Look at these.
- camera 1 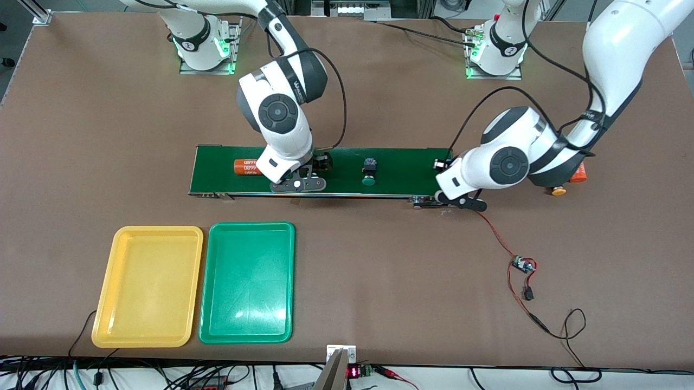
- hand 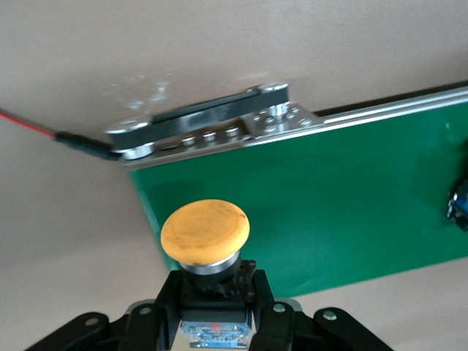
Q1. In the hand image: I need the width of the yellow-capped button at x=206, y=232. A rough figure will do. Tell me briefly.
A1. The real-world width of the yellow-capped button at x=206, y=232 is close to 4 cm.

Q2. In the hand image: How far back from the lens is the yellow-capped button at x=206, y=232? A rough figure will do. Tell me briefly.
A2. The yellow-capped button at x=206, y=232 is at a depth of 12 cm.

